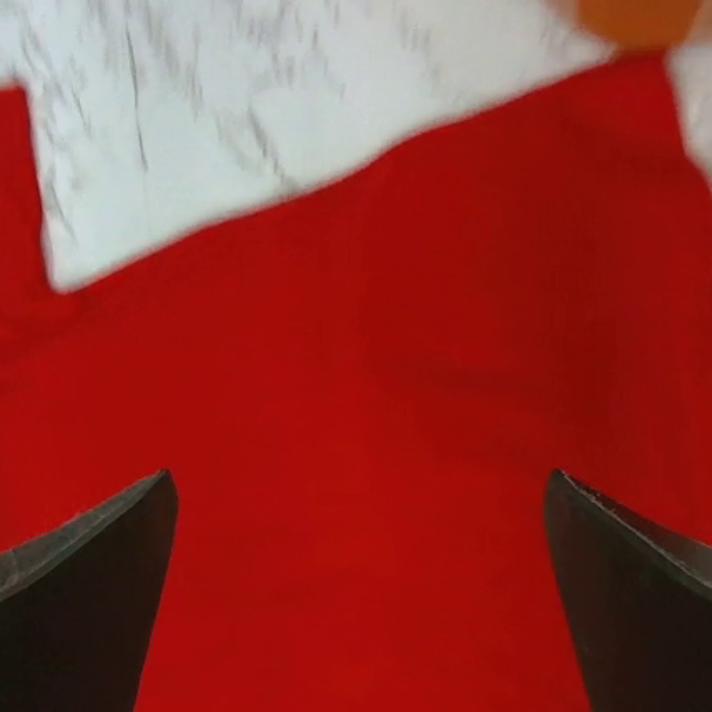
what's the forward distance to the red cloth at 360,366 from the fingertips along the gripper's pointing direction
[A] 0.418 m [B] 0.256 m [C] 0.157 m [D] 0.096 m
C
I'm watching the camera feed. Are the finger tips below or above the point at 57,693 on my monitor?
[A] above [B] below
A
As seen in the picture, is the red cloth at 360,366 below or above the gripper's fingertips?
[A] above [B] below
A
